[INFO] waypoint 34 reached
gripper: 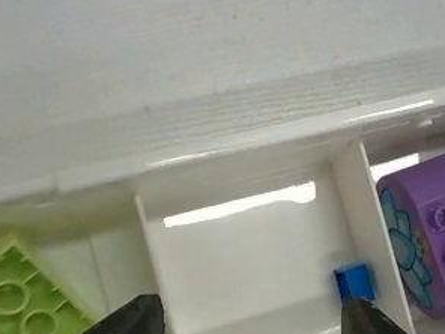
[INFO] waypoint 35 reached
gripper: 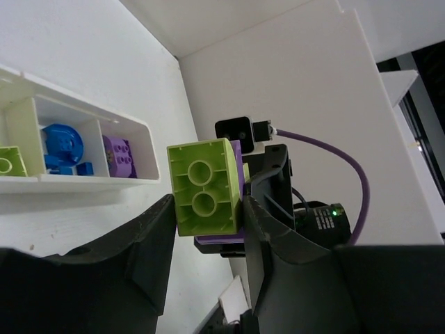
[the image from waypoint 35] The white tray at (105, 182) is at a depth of 11.4 in.
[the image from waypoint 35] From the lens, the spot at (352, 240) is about 11.1 in away.
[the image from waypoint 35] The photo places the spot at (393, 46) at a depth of 45.8 in.
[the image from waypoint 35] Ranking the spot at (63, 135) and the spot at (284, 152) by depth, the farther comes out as the spot at (63, 135).
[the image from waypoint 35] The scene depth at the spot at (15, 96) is 9.8 in.
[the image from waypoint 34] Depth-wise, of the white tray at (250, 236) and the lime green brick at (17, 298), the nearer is the lime green brick.
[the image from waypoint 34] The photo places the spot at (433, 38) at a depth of 11.2 in.
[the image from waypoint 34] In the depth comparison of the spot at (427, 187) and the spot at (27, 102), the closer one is the spot at (427, 187).
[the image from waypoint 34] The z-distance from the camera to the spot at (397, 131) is 9.0 in.
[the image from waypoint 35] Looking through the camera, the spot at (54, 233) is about 11.2 in away.
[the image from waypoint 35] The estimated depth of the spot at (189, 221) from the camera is 5.5 in.
